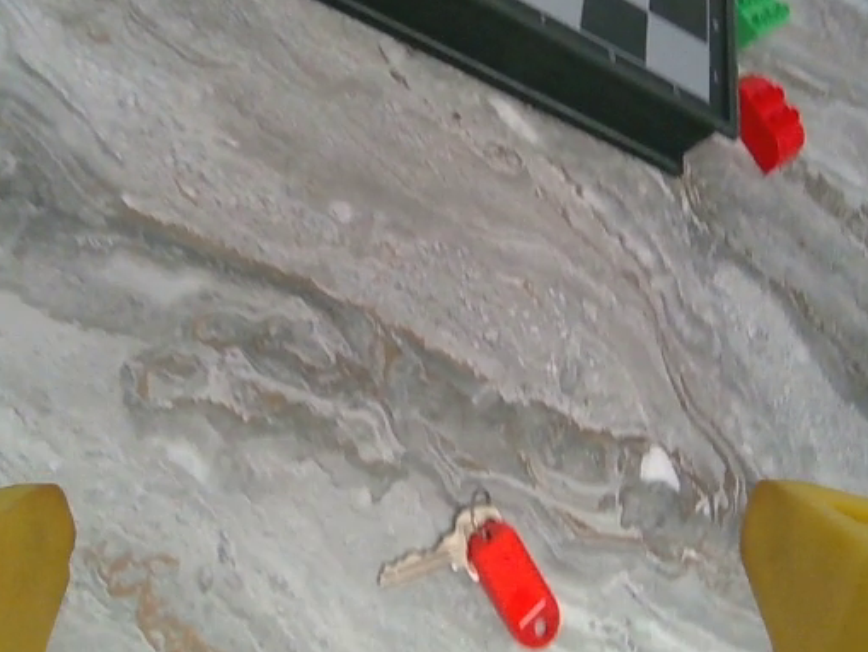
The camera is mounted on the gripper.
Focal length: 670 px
(1) Where along the depth axis is the red tag located at <514, 584>, counting from the camera (cm)?
Solution: 24.5
(2) Measure longest side of the red tag located at <514, 584>. Give it in cm.
Solution: 4.7
